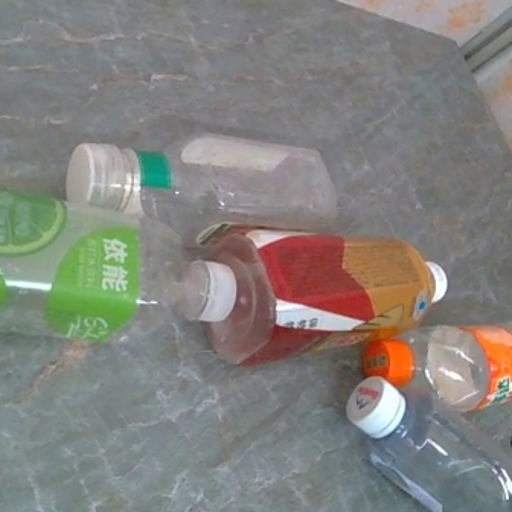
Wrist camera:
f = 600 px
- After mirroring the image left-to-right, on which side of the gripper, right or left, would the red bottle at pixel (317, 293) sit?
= left
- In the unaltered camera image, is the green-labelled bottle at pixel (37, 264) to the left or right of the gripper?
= left
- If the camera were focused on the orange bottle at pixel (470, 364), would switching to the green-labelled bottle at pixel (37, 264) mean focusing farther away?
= no
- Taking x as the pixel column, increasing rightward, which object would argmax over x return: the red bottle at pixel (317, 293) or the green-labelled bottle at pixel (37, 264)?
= the red bottle
